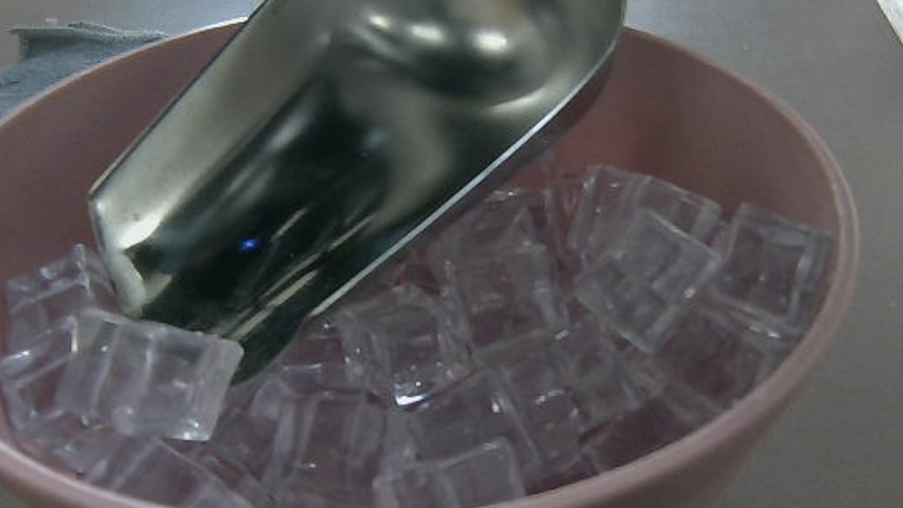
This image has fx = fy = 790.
Operator: How wide is the ice at 143,378, so I know how far to open the claw?
Robot: Close to 22 mm.
Operator: wondering how long the ice at 143,378 is
Robot: About 32 mm, I think.
Operator: Estimate the distance from the camera to the ice at 143,378.
Robot: The camera is 158 mm from the ice at 143,378.
